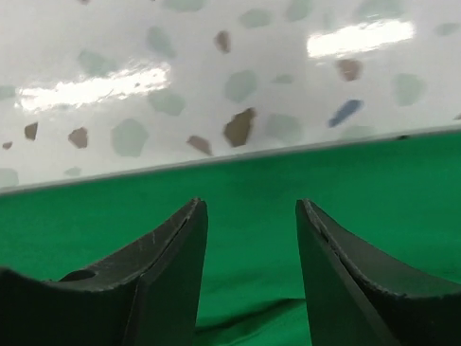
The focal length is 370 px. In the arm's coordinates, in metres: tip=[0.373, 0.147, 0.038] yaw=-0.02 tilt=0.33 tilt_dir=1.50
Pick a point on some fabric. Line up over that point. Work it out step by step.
Fabric: at (455, 204)
Where the gripper would land: (249, 167)
Gap right in the image ≈ 0.104 m
Gap up in the image ≈ -0.023 m
Image right, in the arm's axes = (cos(yaw), sin(yaw)) = (cos(-0.02), sin(-0.02)) = (1.000, -0.020)
Image up, in the arm's axes = (-sin(yaw), cos(yaw)) = (0.020, 1.000)
Move = gap right × image right + gap up × image up = 0.104 × (1.000, -0.020) + (-0.023) × (0.020, 1.000) = (0.104, -0.025) m
Target = tip + move = (0.373, 0.147) + (0.104, -0.025) = (0.477, 0.122) m
Length of the move = √(0.104² + (-0.025)²) = 0.107 m
Lined up already (within 0.02 m)? 0.107 ≥ 0.02, so no
